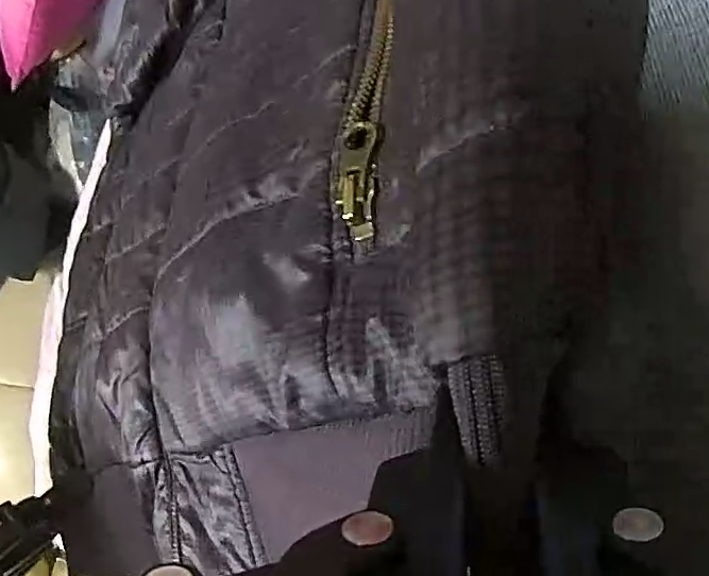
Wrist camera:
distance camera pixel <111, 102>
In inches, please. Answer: 20.4 in
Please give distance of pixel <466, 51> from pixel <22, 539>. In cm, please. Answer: 41.7 cm
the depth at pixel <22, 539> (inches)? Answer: 14.9 in
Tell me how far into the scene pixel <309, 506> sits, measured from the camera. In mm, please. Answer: 189 mm
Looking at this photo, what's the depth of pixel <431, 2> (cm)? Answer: 14.7 cm
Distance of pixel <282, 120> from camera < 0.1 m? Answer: No
